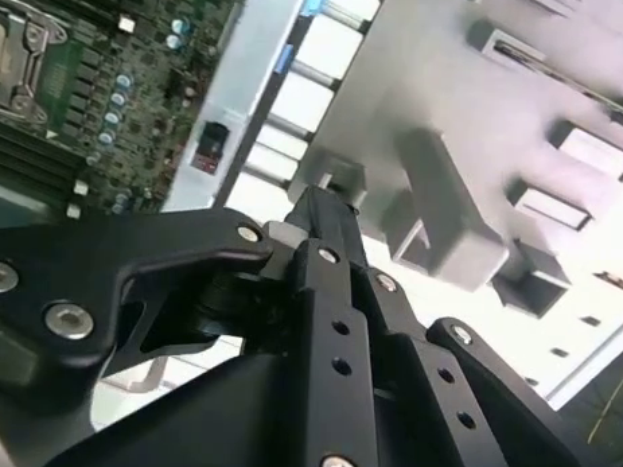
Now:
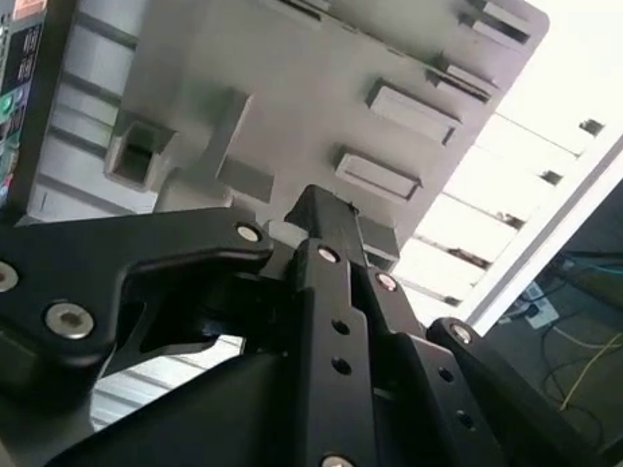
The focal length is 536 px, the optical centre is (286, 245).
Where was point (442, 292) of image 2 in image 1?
[586, 314]
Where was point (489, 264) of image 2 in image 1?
out of view
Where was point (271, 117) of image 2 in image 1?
[458, 154]
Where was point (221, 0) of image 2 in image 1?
[431, 48]
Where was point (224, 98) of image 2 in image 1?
[416, 136]
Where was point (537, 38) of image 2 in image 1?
out of view
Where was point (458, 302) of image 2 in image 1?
[597, 322]
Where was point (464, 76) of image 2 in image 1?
out of view
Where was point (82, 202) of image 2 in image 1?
hidden
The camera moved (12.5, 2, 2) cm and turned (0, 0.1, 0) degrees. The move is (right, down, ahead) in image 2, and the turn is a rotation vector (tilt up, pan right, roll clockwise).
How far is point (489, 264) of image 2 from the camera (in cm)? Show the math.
Same point in image 1: out of view, so can't triangulate
Depth ≈ 40.2 cm
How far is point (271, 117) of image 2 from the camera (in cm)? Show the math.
Same point in image 1: (458, 154)
Lens distortion: small
With the camera's turn undone = (458, 154) rotated by (0, -0.1, 0) degrees = (457, 154)
Disparity in x = 457 - 271 = 186 px
Pixels from centre = 457 - 286 = 171 px
Depth = (focal length * move right - pixels from centre * move ahead) / disparity = (536 * 12.5 - 171 * 2) / 186 = (6700 - 342) / 186 = 6358 / 186 = 34.2 cm
